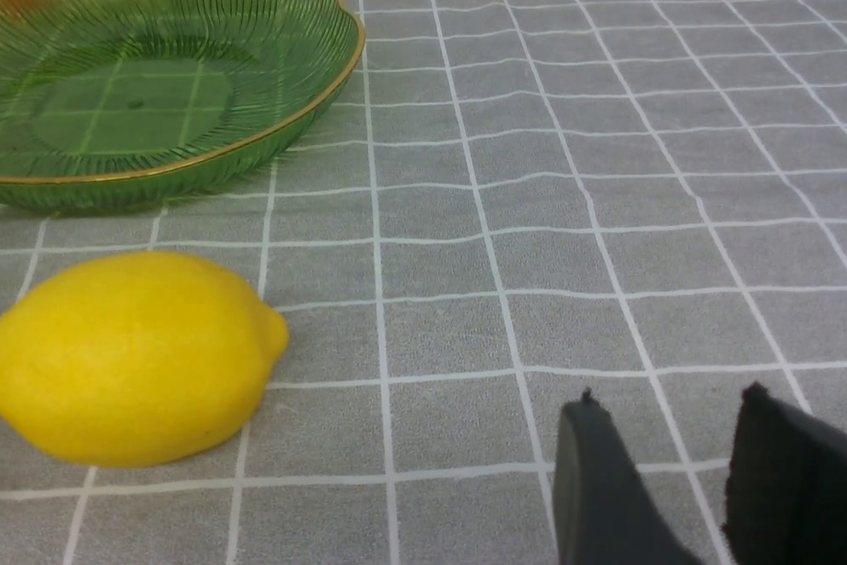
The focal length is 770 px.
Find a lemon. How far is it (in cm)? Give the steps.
Location: (128, 357)
Edge pixels: (133, 253), (133, 466)
Apparent size = 466 - 253 = 213 px
True size: about 6.4 cm
Distance = focal length * true size / apparent size = 770 * 6.4 / 213 = 23.1 cm
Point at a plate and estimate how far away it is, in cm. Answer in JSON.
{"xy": [113, 79], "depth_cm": 43.8}
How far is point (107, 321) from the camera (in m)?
0.218
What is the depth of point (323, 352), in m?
0.282
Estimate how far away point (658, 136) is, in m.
0.381
